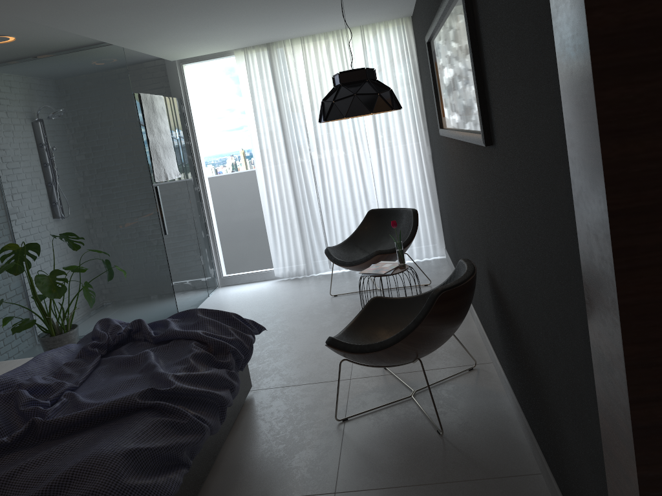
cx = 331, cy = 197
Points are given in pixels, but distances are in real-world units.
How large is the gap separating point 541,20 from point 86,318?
16.3 ft

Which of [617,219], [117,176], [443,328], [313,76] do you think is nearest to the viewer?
[617,219]

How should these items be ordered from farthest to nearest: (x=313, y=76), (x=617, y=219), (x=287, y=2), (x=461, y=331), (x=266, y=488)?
(x=313, y=76) > (x=287, y=2) > (x=461, y=331) > (x=266, y=488) > (x=617, y=219)

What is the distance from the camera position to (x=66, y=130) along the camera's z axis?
5.02 m

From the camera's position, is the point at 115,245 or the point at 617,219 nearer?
the point at 617,219

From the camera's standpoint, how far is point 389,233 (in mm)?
5379

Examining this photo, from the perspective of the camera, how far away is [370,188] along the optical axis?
5.99 metres

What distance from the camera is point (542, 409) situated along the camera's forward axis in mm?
2153

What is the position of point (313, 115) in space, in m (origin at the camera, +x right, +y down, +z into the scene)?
(-0.18, -0.83, 5.87)

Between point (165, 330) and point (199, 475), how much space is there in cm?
81

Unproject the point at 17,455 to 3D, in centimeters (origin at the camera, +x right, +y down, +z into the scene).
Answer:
(-119, 98, 217)

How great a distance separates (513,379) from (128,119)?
12.4 feet

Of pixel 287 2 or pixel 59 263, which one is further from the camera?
pixel 59 263

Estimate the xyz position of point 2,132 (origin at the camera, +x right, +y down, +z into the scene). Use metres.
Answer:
(-2.92, -0.58, 5.08)

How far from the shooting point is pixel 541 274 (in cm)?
182

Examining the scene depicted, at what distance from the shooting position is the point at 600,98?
554 mm

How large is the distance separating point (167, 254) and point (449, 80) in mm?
3017

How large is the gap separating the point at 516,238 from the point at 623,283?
5.31 ft

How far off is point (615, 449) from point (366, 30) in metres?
5.49

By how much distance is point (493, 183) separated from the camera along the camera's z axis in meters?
2.45

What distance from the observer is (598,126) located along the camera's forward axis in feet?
1.83

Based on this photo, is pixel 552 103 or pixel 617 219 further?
pixel 552 103

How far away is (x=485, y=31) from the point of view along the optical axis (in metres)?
2.11
